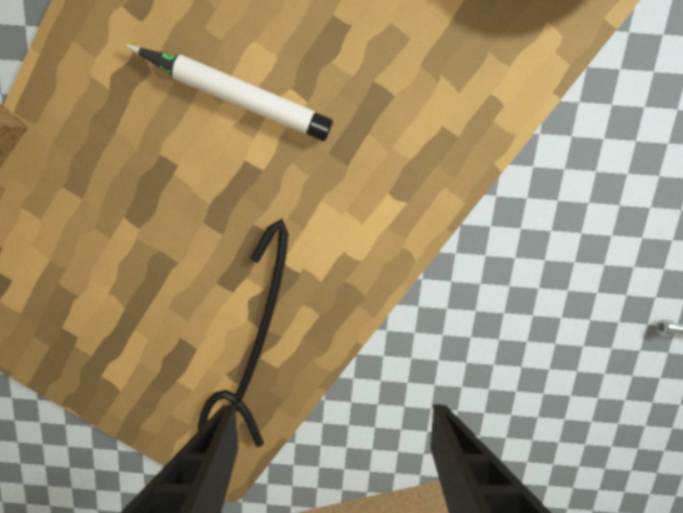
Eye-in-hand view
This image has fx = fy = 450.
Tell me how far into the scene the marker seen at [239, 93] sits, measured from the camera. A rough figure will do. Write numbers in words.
Twenty-two centimetres.
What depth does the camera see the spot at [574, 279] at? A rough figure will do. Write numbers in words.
Twenty-six centimetres.
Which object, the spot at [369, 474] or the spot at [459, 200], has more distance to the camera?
The spot at [369, 474].
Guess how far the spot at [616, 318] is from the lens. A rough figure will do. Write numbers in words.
Twenty-six centimetres.
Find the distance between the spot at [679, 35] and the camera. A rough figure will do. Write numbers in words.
Twenty-three centimetres.
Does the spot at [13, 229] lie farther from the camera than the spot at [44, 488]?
No.
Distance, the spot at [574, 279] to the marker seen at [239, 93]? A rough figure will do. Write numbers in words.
Twenty-one centimetres.
